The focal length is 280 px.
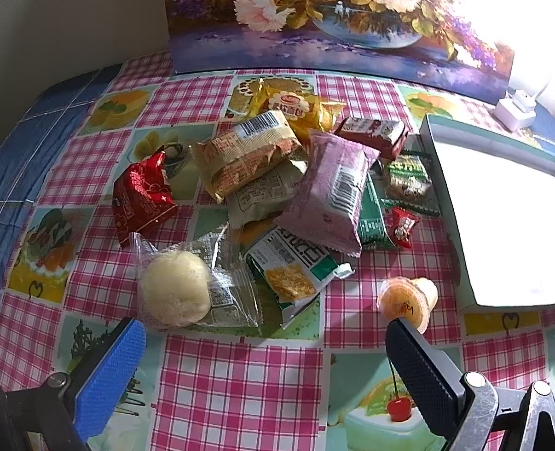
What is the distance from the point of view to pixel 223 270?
192 mm

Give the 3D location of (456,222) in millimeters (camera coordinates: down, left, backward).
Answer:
(-4, -156, -211)

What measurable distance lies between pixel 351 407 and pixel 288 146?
0.701 feet

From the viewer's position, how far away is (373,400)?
0.169m

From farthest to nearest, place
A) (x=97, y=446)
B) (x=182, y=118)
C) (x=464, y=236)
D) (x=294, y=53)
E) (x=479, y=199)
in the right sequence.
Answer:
(x=294, y=53) → (x=182, y=118) → (x=479, y=199) → (x=464, y=236) → (x=97, y=446)

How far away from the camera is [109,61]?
1.531 ft

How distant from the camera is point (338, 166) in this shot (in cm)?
20.4

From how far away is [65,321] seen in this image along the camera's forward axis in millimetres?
201

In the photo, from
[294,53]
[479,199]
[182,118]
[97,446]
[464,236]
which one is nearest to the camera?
[97,446]

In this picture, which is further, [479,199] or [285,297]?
[479,199]

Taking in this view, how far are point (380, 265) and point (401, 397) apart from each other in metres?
0.111

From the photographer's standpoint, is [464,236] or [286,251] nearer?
[286,251]

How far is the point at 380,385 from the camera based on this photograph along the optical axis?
175mm

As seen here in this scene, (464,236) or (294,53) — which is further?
(294,53)

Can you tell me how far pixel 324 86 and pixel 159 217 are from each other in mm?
286

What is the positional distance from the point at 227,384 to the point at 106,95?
489 millimetres

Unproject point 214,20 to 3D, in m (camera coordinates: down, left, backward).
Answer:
(-0.313, 0.091, -0.340)

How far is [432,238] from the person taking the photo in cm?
23.8

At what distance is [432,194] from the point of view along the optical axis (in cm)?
24.6

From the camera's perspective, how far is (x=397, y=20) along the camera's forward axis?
1.020 feet

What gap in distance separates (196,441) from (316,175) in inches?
8.45

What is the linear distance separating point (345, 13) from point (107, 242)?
430mm

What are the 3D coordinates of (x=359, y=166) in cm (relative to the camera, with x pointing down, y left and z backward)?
(-4.5, -6.3, -20.7)
